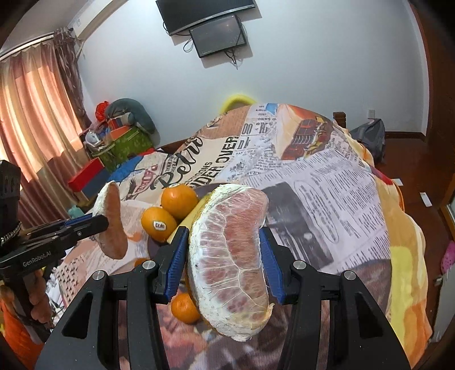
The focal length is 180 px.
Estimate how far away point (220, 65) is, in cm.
118.7
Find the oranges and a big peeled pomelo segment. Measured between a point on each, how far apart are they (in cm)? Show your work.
Oranges: at (179, 201), depth: about 28.1 cm
Big peeled pomelo segment: at (230, 256), depth: about 10.0 cm
Difference across the image: about 7.7 cm
Depth difference = 28.1 - 10.0 = 18.1 cm
Distance = sqrt(difference across the image^2 + depth difference^2) = sqrt(7.7^2 + 18.1^2) = 19.7 cm
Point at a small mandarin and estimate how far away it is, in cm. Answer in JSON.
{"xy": [185, 309], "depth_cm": 15.6}
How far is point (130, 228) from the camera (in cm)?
33.3
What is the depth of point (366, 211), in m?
0.21
